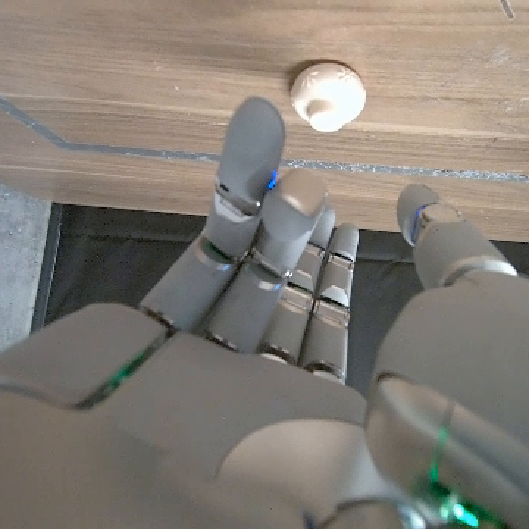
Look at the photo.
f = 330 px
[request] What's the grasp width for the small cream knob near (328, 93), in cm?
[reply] 4.5 centimeters.
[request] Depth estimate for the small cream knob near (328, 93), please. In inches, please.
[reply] 8.4 inches.
